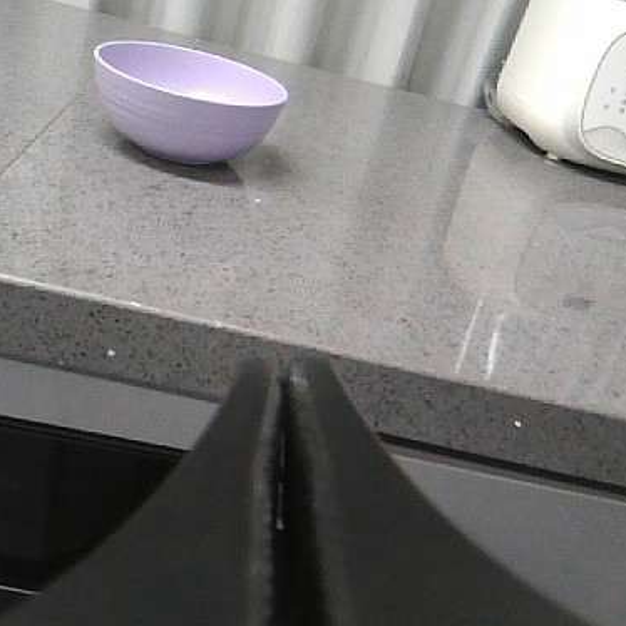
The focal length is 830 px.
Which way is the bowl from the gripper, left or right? left
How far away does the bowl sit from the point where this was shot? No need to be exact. 52 centimeters
